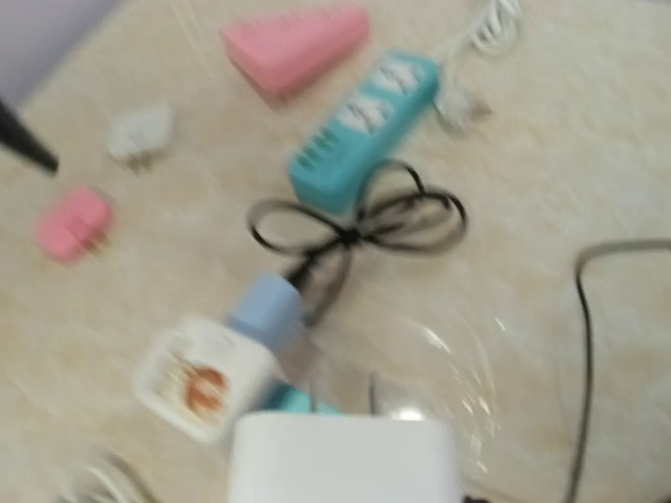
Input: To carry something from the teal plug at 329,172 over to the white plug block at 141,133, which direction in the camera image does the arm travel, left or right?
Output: left
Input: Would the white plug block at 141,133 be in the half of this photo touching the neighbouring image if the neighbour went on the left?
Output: yes
